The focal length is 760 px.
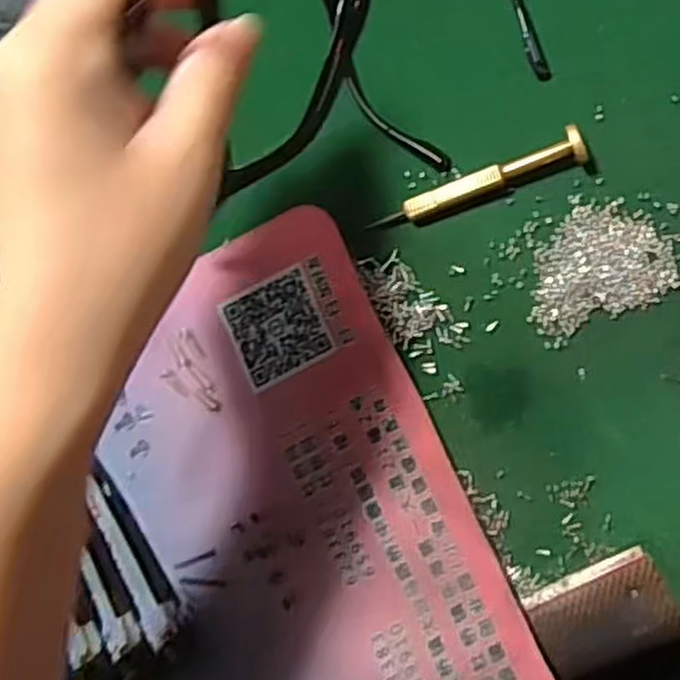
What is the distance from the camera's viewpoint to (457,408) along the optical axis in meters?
0.305

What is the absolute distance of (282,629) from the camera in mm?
327

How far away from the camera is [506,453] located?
0.989 feet

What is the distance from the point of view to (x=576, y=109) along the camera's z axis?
28.1cm

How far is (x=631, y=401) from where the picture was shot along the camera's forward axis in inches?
11.27

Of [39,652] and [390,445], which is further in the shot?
[390,445]

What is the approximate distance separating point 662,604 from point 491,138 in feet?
0.610

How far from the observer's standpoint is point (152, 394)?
1.108 feet

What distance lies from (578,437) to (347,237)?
0.390 feet

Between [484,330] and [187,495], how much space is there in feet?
0.441

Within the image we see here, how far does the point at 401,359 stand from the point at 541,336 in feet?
0.183

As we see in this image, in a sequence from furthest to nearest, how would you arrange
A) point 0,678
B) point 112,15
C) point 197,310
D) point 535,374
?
point 197,310, point 535,374, point 0,678, point 112,15

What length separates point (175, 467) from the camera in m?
0.337

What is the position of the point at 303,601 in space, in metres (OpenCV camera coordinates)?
(-0.010, 0.096, 0.324)

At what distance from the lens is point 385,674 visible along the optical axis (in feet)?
1.035

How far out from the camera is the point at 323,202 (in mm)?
309

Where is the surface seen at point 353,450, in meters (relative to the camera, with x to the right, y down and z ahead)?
(0.007, 0.041, 0.315)

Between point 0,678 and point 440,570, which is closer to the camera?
point 0,678

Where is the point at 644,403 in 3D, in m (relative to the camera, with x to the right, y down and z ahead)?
(0.116, 0.025, 0.285)

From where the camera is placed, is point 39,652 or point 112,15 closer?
point 112,15

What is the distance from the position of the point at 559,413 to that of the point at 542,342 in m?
0.028

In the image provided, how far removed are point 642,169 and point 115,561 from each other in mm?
257

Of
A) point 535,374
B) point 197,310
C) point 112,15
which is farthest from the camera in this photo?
point 197,310
